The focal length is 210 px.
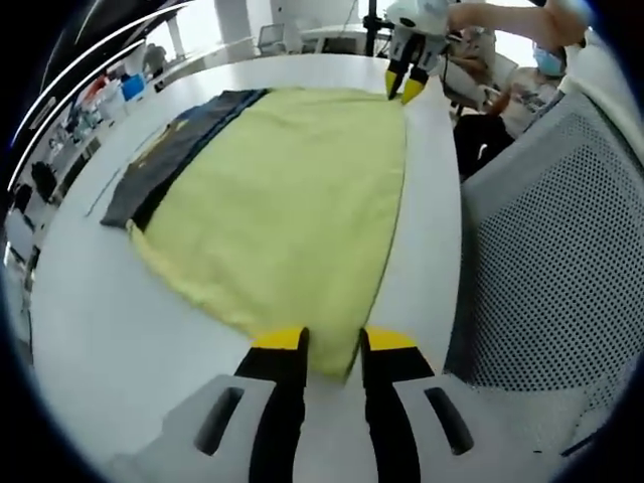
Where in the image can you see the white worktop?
(91, 332)

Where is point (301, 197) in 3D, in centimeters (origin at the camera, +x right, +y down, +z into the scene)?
(-2.5, -3.3, 17.5)

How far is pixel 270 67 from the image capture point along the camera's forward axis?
0.430 metres

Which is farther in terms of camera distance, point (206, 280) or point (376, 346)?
point (206, 280)

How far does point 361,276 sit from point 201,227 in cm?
14.1

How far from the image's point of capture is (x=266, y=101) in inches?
11.38

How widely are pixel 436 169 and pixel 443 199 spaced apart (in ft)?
0.136

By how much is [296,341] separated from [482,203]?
197mm

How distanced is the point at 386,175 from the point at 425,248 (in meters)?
0.077

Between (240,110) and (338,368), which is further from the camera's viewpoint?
(240,110)

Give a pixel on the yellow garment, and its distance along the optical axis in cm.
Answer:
(292,191), 17.9 cm

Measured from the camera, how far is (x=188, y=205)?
179 millimetres

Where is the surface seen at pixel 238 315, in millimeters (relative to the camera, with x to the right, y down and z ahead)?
(-62, 52, 127)

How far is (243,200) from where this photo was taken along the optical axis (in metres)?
0.177

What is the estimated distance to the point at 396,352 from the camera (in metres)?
0.084

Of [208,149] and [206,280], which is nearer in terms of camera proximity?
[206,280]

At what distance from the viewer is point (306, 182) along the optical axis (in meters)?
0.184

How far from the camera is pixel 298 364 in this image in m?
0.078

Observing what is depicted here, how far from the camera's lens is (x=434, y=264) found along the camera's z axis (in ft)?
0.467
